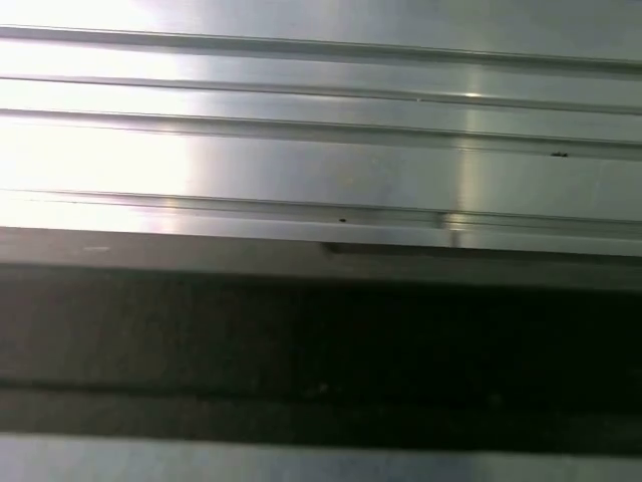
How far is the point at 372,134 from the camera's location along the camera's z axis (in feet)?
0.66

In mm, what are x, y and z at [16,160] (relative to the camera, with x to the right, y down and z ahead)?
(-154, -43, 200)

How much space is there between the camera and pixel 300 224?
8.17 inches

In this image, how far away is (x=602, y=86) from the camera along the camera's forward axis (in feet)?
0.64

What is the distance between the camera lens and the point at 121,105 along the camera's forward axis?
7.75 inches

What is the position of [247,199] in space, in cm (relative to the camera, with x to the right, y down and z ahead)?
(-3.7, -2.4, 20.6)

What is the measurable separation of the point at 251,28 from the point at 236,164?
6.6cm

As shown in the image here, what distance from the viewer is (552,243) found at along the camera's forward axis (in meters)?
0.21

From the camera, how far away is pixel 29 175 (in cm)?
20.2

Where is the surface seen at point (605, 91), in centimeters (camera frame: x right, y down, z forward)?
(14.3, -7.6, 19.6)

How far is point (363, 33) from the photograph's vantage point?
19.4 centimetres

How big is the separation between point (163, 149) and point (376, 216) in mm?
115

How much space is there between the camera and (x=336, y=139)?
202mm

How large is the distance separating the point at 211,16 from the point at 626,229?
23.7 cm

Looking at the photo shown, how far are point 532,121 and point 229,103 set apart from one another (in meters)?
0.15

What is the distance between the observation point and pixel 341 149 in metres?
0.20

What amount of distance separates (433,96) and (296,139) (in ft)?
0.23

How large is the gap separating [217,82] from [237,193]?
55 millimetres
